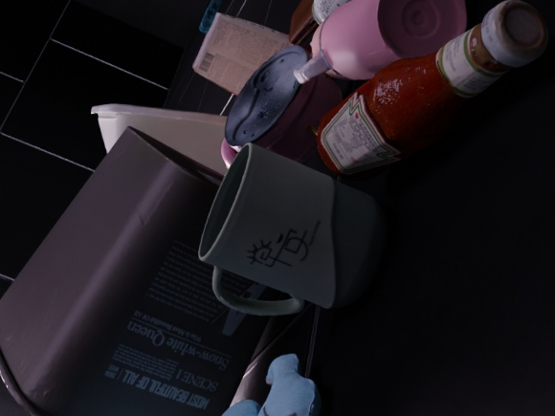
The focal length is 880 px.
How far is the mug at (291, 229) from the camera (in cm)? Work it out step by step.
Edges: (209, 208), (374, 275)
Real size ≈ 11.9 cm
Apparent size = √((374 - 209)² + (275 - 208)²) = 178 px
Depth = focal length · real size / apparent size = 880 · 11.9 / 178 = 58.8 cm
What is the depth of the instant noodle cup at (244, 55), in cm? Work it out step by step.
Edges: (216, 13), (286, 47)
Real size ≈ 9.4 cm
Apparent size = √((286 - 216)² + (47 - 13)²) = 78 px
Depth = focal length · real size / apparent size = 880 · 9.4 / 78 = 106.1 cm
